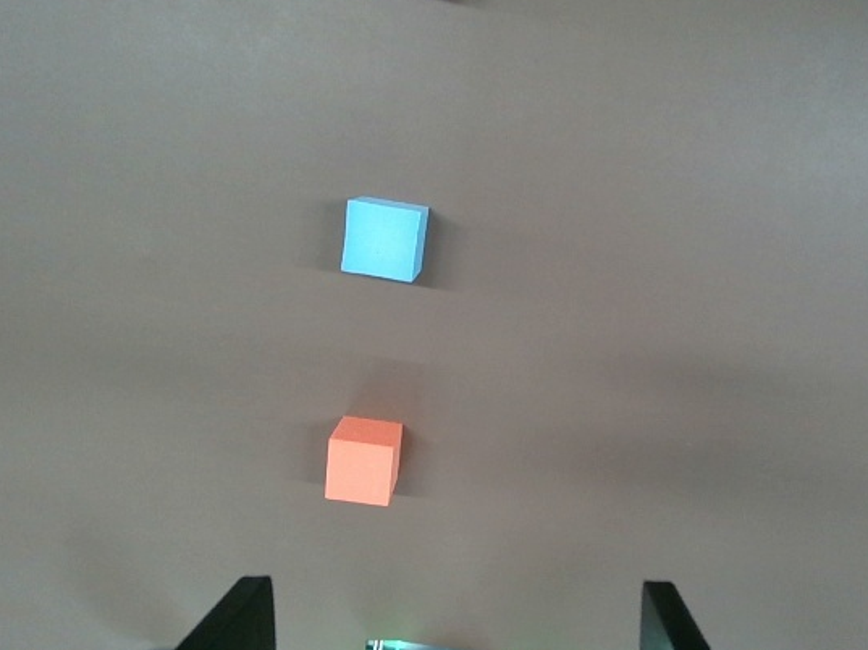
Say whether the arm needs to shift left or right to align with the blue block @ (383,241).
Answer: Should be left.
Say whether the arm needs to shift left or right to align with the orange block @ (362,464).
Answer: Should be left.
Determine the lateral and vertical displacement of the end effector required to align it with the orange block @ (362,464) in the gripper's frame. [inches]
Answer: It's 4.6 inches to the left and 3.1 inches down in the gripper's frame.
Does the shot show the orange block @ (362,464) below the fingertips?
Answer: No.
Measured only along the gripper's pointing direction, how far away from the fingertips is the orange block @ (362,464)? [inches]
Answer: 16.2 inches or so.
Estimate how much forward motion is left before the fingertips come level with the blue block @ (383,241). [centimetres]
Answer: 37.0 centimetres or so.
